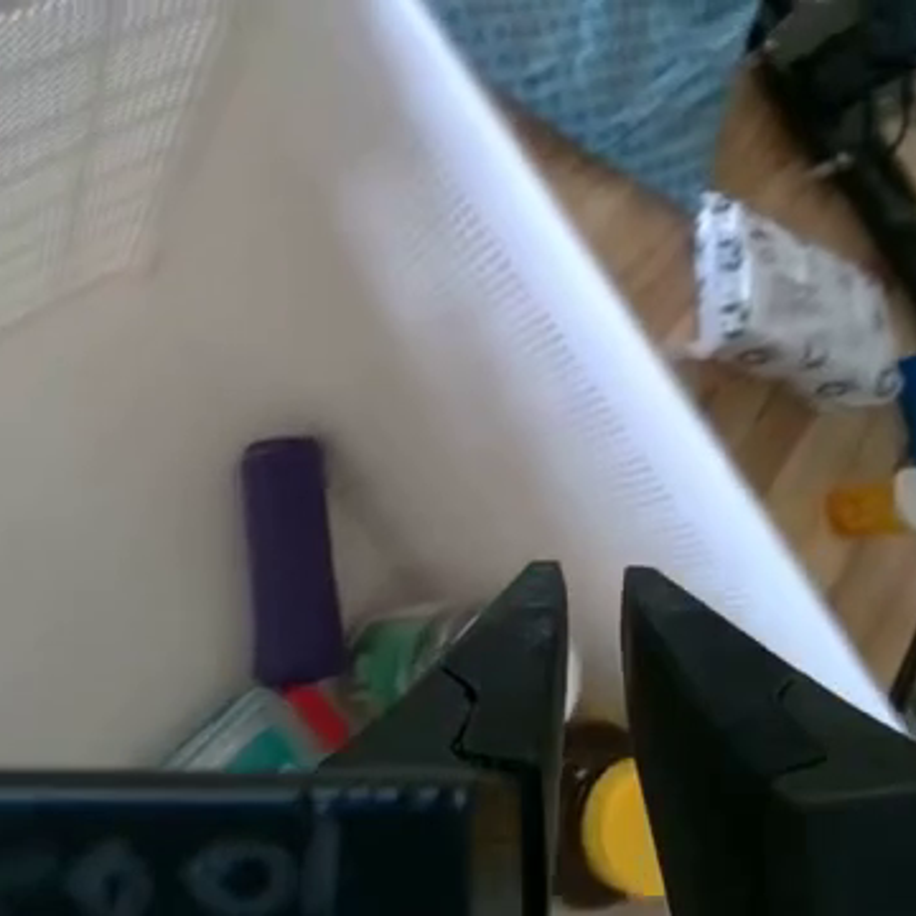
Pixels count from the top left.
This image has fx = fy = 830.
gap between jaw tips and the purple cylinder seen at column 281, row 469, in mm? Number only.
278
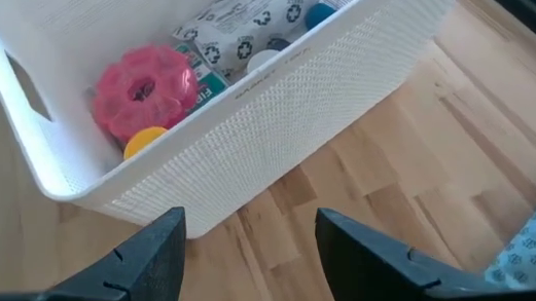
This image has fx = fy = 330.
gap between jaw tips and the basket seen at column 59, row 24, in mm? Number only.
384
